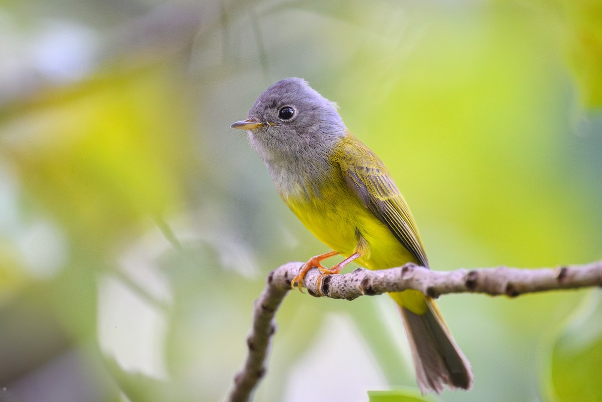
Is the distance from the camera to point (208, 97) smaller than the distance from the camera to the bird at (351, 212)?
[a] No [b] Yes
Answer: [a] No
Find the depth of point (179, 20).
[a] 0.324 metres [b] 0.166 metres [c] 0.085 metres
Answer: [a] 0.324 metres
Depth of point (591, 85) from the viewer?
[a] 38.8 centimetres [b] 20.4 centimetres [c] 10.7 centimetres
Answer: [b] 20.4 centimetres
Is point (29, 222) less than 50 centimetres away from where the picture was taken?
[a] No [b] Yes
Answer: [b] Yes
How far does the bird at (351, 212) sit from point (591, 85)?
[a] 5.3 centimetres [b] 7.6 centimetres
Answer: [b] 7.6 centimetres
